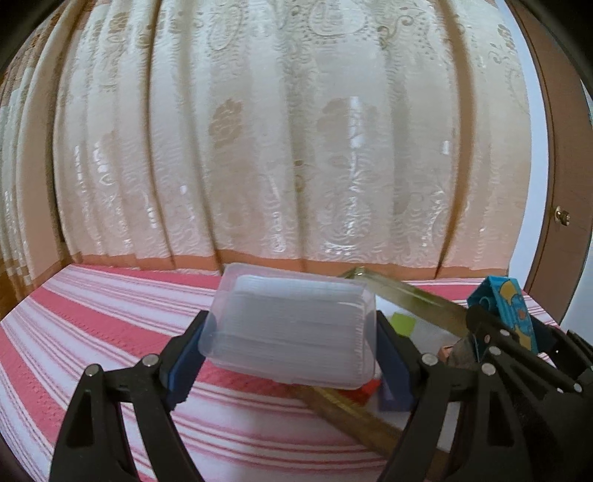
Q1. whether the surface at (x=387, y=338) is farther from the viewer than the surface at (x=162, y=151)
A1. no

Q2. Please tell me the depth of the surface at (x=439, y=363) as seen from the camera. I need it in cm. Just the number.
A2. 6.4

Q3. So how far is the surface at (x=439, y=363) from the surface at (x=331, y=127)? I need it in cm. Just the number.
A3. 32.3

